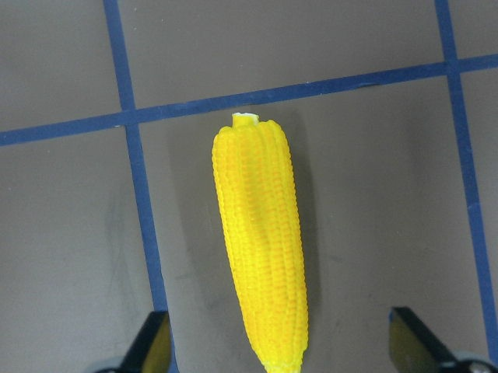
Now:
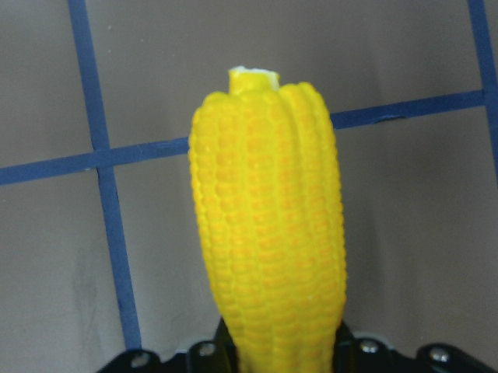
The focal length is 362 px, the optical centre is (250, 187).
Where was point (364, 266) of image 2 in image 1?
[344, 208]
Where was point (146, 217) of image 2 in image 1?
[165, 165]
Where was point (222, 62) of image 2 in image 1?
[228, 37]
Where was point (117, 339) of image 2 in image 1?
[141, 266]
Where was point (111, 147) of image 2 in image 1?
[137, 108]
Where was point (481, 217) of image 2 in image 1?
[442, 168]
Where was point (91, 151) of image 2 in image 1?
[120, 111]
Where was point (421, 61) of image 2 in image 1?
[393, 37]
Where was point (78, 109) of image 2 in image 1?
[110, 76]
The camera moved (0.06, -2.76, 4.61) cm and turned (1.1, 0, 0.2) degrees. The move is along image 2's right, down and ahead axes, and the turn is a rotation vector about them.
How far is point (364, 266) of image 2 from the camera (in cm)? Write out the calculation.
In image 1: (344, 208)
Lens distortion: small
Without the rotation = (344, 208) rotated by (-1.1, 0, -0.2) degrees = (344, 215)
Parallax in y = 215 - 266 = -51 px
Pixels from centre = 215 - 187 = 28 px
Depth = (focal length × move down - pixels from centre × move ahead) / parallax = (362 × (-2.76) - 28 × 4.61) / (-51) = (-999.12 - 129.08) / (-51) = -1128.2 / (-51) = 22.1 cm
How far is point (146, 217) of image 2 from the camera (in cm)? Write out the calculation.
In image 1: (165, 165)
Lens distortion: small
Without the rotation = (165, 165) rotated by (-1.1, 0, -0.2) degrees = (165, 172)
Parallax in y = 172 - 217 = -45 px
Pixels from centre = 172 - 187 = -15 px
Depth = (focal length × move down - pixels from centre × move ahead) / parallax = (362 × (-2.76) - (-15) × 4.61) / (-45) = (-999.12 - (-69.15)) / (-45) = -929.97 / (-45) = 20.7 cm
